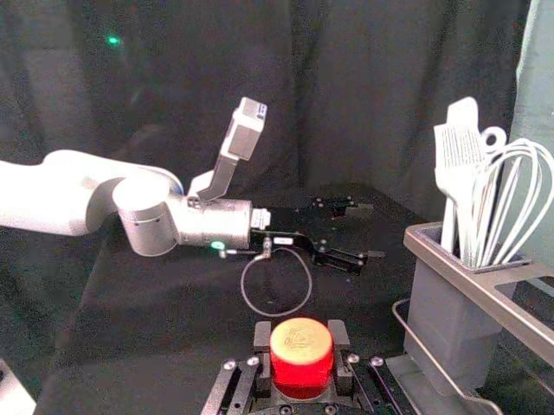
Quick one: the spot at x=144, y=238 nearer the lens than the red cap? Answer: no
What's the depth of the spot at x=530, y=133 in this frame in millimeters? No need to be exact. Answer: It's 751 mm away.
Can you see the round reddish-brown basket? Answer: no
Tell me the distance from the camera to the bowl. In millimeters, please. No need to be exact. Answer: I don't see the bowl anywhere in the frame.
